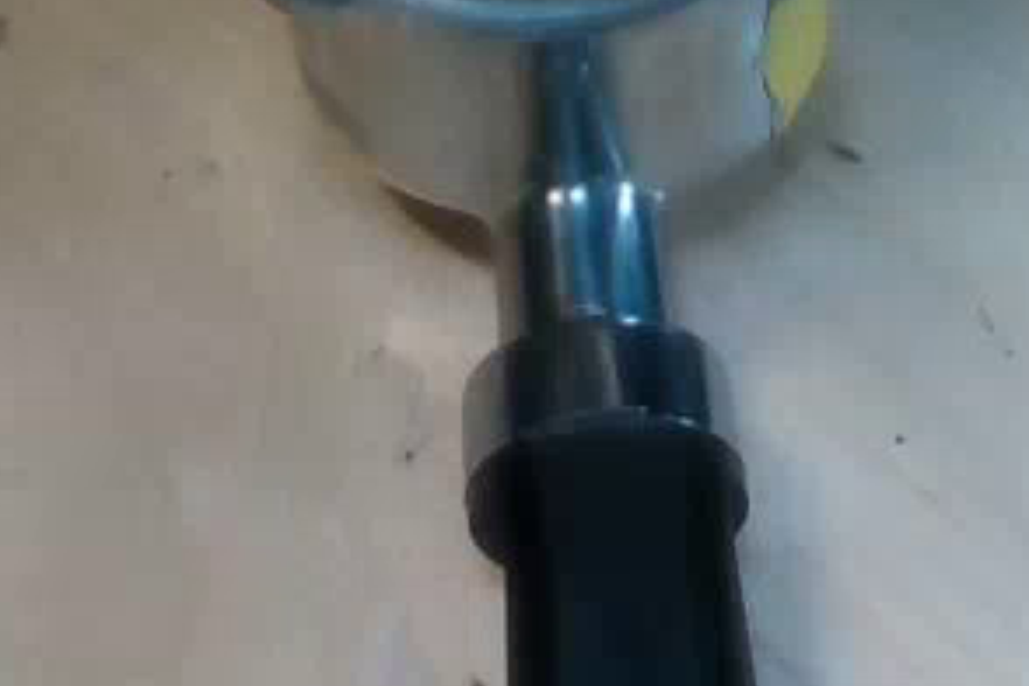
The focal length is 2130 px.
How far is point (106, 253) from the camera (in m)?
0.23
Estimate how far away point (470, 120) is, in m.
0.20
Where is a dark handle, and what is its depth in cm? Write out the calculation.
Pixel: (610, 523)
Opposite edges: (509, 674), (745, 647)
Span in the image = √((745 − 509)² + (674 − 647)²) = 238 px
Physical span ≈ 2.0 cm
Distance from the camera = focal length × physical span ÷ span in the image = 2130 × 2.0 ÷ 238 = 17.9 cm
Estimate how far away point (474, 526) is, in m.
0.20
